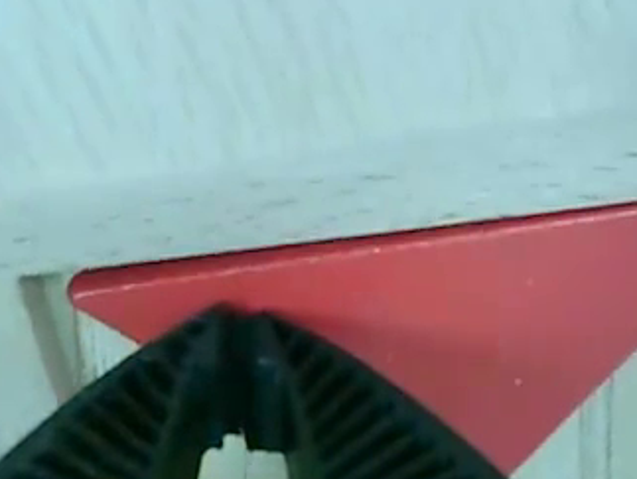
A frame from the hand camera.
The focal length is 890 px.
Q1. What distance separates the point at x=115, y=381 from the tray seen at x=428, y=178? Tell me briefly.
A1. Just about 48 millimetres.

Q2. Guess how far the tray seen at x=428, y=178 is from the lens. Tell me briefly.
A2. It's roughly 120 millimetres from the lens.

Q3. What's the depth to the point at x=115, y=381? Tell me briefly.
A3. Close to 108 millimetres.

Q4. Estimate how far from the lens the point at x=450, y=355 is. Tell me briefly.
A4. Estimated at 128 millimetres.

